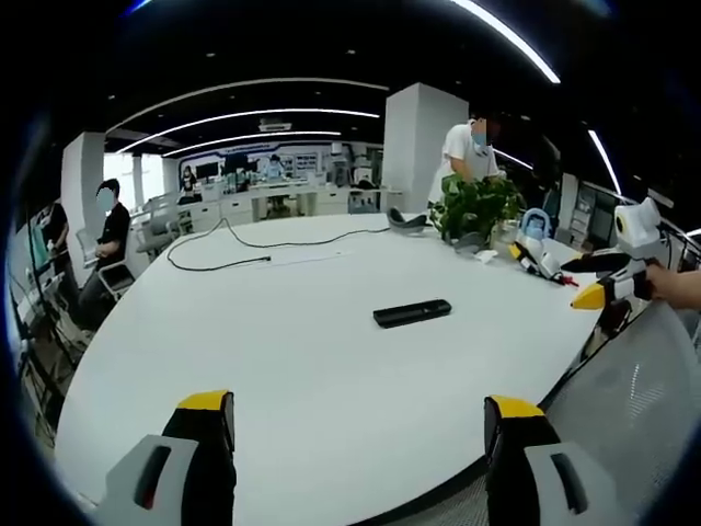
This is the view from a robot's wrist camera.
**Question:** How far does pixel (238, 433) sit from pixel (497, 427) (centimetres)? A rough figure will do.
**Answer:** approx. 25 centimetres

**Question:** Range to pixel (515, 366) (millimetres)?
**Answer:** approx. 290 millimetres

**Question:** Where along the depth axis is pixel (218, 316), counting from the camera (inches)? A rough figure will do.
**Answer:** approx. 15 inches

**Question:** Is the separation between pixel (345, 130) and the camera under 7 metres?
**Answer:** yes

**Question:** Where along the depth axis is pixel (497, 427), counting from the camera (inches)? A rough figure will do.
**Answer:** approx. 3 inches

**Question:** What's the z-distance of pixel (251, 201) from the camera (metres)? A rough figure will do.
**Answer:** approx. 2.35 metres

